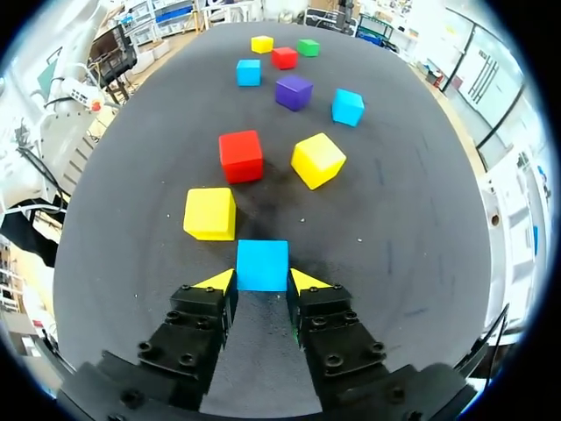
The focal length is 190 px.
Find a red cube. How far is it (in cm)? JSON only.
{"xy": [240, 148], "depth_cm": 13.3}
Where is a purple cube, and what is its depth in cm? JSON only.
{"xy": [293, 92], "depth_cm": 17.1}
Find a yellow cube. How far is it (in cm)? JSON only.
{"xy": [318, 160], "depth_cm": 13.1}
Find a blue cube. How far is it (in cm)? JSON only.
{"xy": [261, 267], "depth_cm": 10.0}
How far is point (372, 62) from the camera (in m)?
0.29
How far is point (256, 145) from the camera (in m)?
0.14
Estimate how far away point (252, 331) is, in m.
0.11
